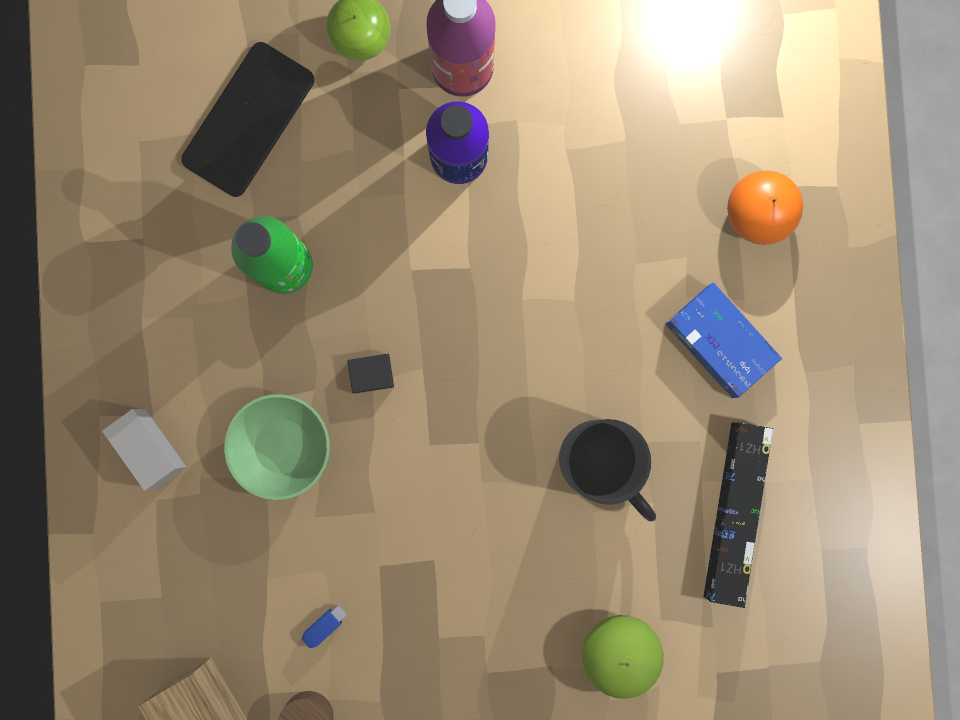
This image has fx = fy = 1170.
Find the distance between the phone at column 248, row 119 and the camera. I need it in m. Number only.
1.24
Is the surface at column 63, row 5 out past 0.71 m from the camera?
Yes.
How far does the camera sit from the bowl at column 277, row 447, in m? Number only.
1.22
